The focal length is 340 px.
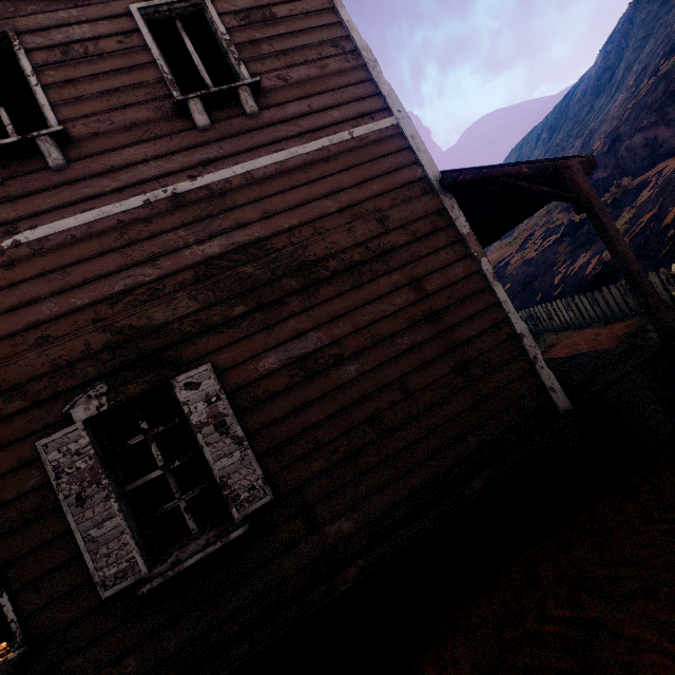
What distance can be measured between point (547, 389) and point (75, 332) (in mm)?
4865

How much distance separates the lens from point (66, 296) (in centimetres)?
307

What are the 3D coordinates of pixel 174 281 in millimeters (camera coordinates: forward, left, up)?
(3289, 1588, 550)

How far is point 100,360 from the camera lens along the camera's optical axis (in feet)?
9.95

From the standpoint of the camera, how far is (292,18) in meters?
4.12

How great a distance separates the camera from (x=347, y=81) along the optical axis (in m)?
4.09

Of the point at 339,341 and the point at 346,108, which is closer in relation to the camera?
the point at 339,341

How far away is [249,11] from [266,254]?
3.08m

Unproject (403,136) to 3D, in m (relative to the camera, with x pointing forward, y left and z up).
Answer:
(4.12, -0.80, 2.45)

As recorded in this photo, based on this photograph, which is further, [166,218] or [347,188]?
[347,188]

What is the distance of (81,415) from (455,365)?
358 centimetres

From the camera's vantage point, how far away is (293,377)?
3.33 m

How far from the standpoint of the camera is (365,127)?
4.02 meters

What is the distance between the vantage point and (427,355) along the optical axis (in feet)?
12.0

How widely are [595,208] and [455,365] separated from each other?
2.87 m

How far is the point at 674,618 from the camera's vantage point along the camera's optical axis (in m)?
2.33

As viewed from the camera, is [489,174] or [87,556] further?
[489,174]

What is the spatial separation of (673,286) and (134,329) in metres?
10.7

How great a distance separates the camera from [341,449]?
3.30 meters

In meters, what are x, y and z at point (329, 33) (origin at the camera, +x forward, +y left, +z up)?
(4.18, 0.10, 3.76)

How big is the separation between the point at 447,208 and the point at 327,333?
84.1 inches
